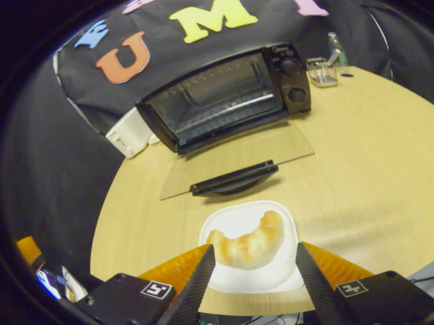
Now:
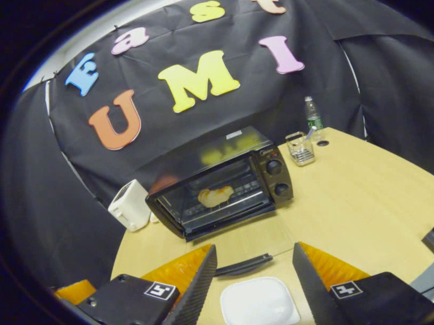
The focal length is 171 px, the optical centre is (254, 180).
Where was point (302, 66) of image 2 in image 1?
[325, 13]
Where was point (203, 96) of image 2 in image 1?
[217, 28]
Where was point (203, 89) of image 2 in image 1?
[217, 23]
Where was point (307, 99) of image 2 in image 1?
[331, 34]
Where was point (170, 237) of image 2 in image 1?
[164, 154]
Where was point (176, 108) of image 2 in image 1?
[187, 39]
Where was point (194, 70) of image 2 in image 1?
[208, 9]
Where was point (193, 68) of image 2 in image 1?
[206, 8]
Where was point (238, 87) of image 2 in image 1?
[256, 22]
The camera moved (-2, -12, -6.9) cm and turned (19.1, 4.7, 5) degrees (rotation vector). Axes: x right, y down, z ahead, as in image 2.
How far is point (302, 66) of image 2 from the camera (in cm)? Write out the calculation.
In image 1: (325, 13)
Lens distortion: too large to triangulate
Estimated depth ~ 70.1 cm
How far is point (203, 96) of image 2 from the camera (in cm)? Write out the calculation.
In image 1: (217, 28)
Lens distortion: too large to triangulate
Estimated depth ~ 70.8 cm
